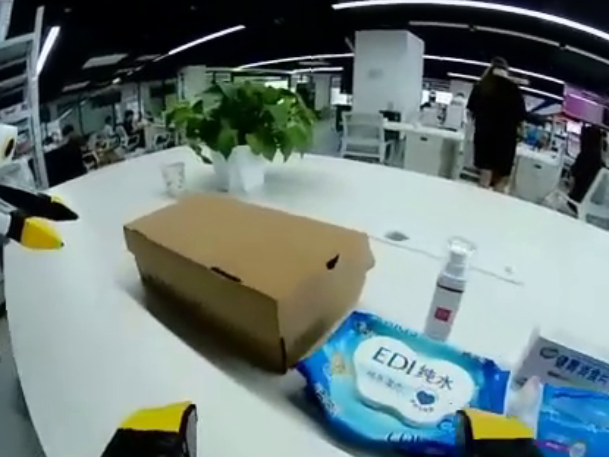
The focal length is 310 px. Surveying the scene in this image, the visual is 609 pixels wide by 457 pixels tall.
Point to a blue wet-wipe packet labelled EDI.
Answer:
(407, 384)

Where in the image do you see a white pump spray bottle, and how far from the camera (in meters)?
[446, 291], 0.261 meters

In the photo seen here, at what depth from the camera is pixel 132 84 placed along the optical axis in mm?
5349

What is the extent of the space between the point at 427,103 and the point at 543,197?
3.659 metres

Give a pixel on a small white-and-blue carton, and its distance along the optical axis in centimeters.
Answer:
[568, 369], 19.3 centimeters

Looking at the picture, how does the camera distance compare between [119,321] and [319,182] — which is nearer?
[119,321]

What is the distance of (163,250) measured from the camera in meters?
0.326

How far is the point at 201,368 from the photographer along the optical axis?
275mm

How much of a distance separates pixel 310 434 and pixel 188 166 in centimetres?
117.9

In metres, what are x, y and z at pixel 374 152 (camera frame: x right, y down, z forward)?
(0.760, -0.850, 3.285)

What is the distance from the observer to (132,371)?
26.3 cm

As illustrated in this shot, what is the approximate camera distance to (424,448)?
167 millimetres

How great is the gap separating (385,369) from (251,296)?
0.421 feet

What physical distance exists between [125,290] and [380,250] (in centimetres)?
41.1

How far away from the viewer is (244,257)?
293 mm

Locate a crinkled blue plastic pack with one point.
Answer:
[590, 423]

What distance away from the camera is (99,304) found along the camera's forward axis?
14.36 inches

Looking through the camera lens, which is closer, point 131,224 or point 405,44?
point 131,224

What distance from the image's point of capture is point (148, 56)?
5.178m

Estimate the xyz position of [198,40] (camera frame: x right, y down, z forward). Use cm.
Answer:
(-203.4, -362.3, 489.4)

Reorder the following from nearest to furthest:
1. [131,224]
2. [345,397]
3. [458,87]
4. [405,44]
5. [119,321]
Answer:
1. [345,397]
2. [119,321]
3. [131,224]
4. [405,44]
5. [458,87]
